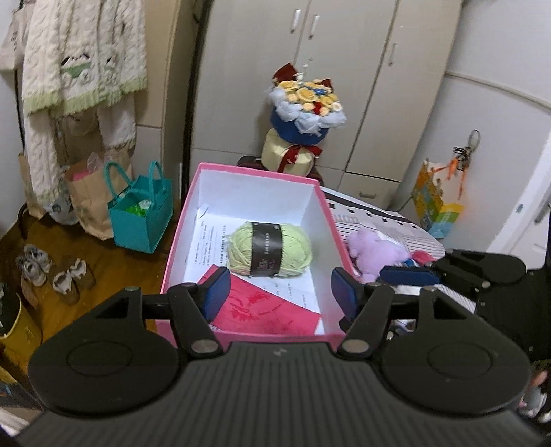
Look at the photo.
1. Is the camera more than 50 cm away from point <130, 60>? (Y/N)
Y
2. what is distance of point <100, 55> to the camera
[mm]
596 mm
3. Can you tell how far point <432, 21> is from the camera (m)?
0.740 m
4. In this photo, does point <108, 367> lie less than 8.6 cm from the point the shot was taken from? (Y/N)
Y
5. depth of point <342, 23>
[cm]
77.6 cm
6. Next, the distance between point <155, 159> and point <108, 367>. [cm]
129.5 cm
